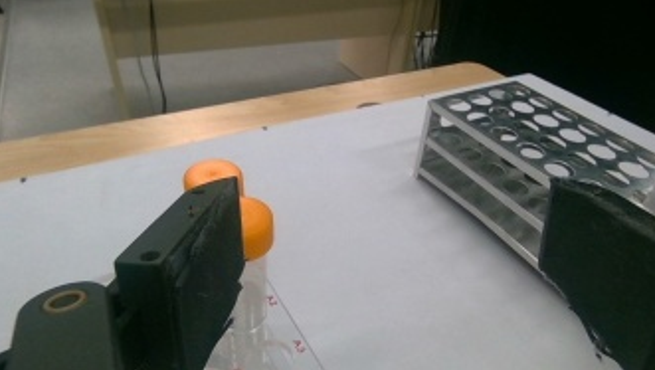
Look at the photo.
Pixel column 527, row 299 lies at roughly 10.7 inches from the camera.
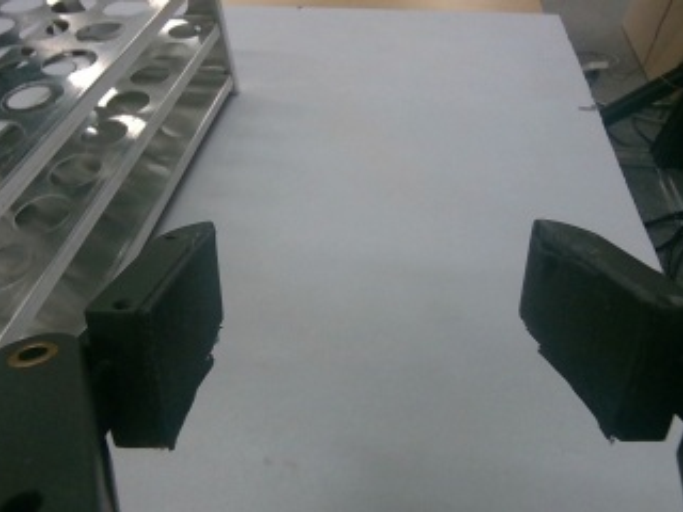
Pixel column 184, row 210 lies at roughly 8.7 inches from the camera.
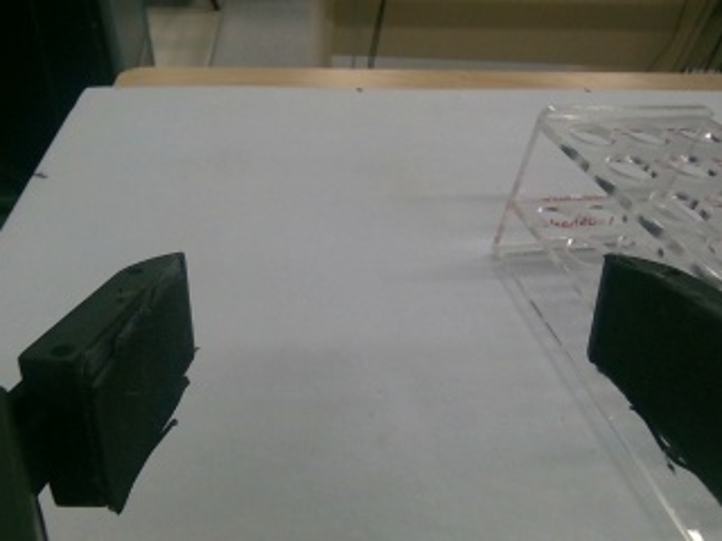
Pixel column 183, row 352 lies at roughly 3.5 inches from the camera.
